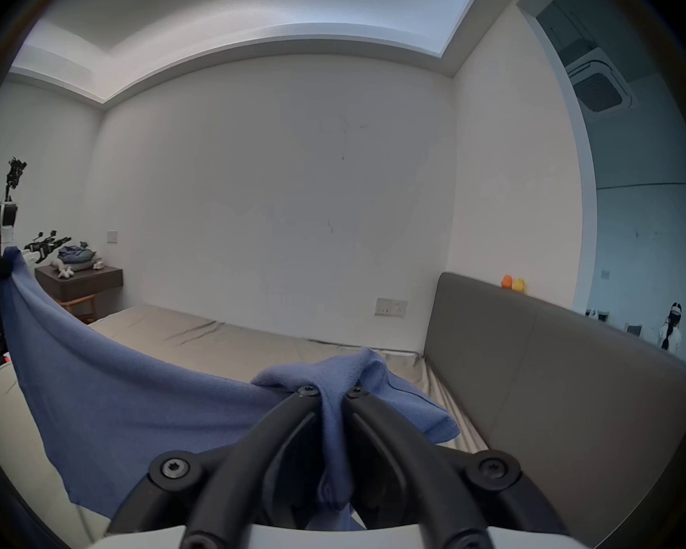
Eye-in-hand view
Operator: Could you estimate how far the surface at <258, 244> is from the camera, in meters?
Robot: Roughly 1.080 m from the viewpoint.
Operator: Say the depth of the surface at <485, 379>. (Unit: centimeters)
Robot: Roughly 55.0 cm from the viewpoint.
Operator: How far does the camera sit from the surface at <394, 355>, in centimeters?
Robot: Looks like 102.1 cm.
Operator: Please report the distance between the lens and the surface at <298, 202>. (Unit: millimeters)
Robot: Close to 1051 mm.
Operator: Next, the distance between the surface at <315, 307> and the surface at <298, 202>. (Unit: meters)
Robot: I'd say 0.544 m.
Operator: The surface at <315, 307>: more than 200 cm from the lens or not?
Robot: No.
